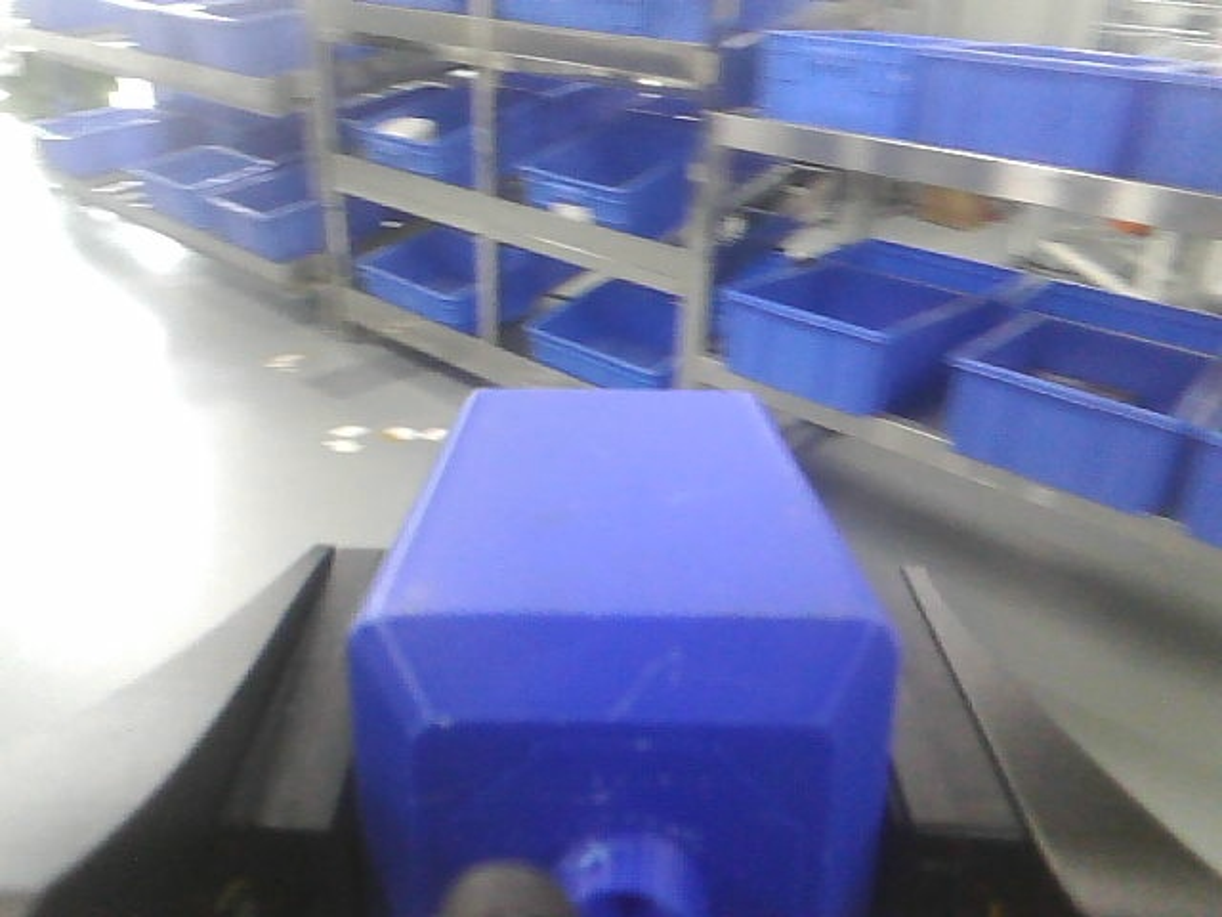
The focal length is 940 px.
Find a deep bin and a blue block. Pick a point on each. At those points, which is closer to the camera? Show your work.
Deep bin: at (1058, 402), depth ≈ 150.9 cm
Blue block: at (621, 648), depth ≈ 7.5 cm
Depths: 7.5 < 150.9
Closer: blue block
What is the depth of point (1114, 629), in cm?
184.4
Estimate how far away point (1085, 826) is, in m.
0.072
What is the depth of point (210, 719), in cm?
7.8
